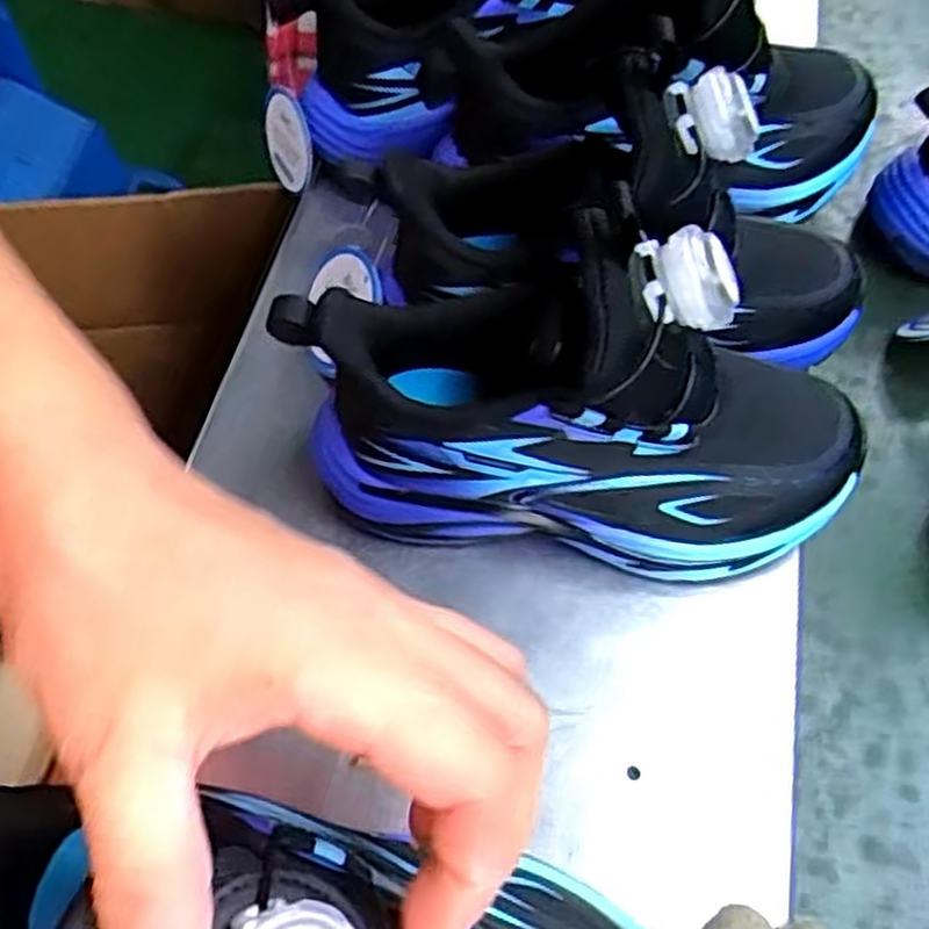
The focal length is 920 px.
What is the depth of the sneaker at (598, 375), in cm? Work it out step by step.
Edges: (311, 438), (866, 438)
Real size parallel to the image plane ≈ 19.0 cm
Size in the image = 866 − 311 = 555 px
Distance = focal length × real size ÷ size in the image = 920 × 19.0 ÷ 555 = 31.5 cm
